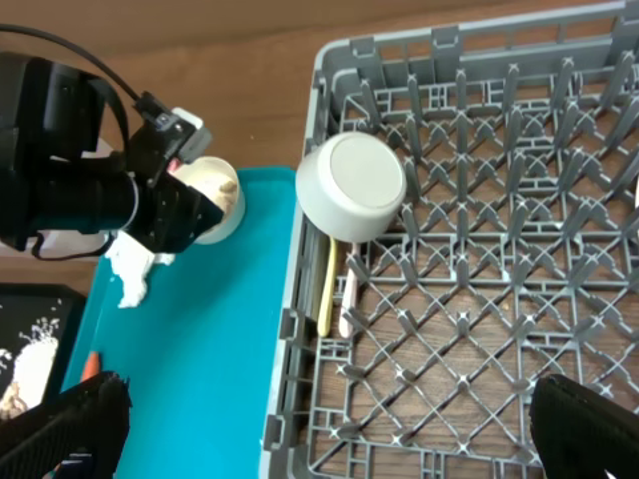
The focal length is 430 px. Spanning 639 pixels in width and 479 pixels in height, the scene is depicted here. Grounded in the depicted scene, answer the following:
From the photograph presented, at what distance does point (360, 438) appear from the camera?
1.377 feet

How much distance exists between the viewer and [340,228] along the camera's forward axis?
0.43 meters

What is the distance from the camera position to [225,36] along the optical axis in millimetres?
712

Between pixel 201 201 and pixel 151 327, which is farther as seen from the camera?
pixel 151 327

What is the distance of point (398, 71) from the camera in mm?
532

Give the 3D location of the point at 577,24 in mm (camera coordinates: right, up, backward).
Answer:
(281, 234, -460)

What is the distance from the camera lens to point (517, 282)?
0.42 meters

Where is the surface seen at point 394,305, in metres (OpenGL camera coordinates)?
(0.081, -0.071, -0.466)

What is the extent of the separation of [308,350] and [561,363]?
0.797 feet

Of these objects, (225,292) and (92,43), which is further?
(92,43)

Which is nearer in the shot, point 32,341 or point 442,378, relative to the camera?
point 442,378

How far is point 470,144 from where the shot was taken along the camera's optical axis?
0.50 meters

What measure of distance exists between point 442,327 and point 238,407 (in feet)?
0.80

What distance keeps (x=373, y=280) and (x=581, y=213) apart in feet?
0.68

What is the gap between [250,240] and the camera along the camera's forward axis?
0.56 metres

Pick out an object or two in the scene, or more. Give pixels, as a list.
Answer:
- dishwasher rack [466,333]

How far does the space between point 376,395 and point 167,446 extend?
256 mm

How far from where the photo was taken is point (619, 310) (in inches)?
15.86
